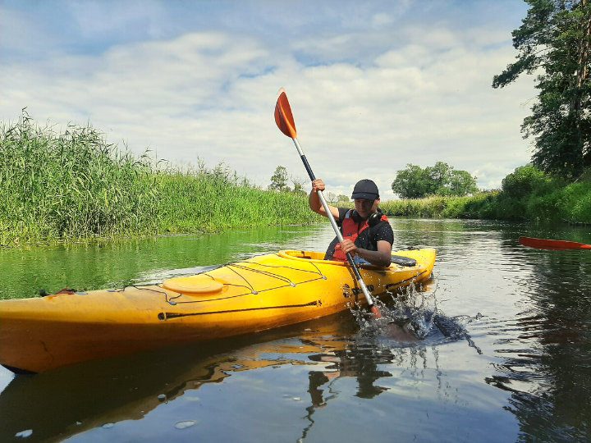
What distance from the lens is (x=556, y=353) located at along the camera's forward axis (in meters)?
2.65

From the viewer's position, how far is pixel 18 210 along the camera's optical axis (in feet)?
22.2

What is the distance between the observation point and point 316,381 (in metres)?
2.26

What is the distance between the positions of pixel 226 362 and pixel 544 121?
20.6 metres

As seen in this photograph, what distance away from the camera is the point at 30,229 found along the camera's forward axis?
7051 mm

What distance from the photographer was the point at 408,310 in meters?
3.68

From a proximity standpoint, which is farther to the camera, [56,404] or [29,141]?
[29,141]

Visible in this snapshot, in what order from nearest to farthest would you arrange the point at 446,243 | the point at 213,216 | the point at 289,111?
the point at 289,111, the point at 446,243, the point at 213,216

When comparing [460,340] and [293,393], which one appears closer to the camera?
[293,393]

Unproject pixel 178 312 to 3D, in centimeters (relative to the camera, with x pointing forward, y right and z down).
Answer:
(263, -74, 58)

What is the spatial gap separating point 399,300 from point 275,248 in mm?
3678

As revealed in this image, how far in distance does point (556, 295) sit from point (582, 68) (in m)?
18.1

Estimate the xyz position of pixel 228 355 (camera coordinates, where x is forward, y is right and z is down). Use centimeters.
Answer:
(267, -43, 87)

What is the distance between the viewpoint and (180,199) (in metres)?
10.8

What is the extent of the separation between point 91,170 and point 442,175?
65.0 meters

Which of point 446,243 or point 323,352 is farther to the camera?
point 446,243

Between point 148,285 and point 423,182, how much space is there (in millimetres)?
66967

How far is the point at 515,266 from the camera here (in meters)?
6.28

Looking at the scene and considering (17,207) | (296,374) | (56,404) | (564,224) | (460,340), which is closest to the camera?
(56,404)

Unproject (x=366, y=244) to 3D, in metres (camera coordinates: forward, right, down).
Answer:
(3.91, 0.67, 0.21)

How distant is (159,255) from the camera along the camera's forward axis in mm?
6422

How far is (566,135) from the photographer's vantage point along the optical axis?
17312mm

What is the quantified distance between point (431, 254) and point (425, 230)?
32.6 feet
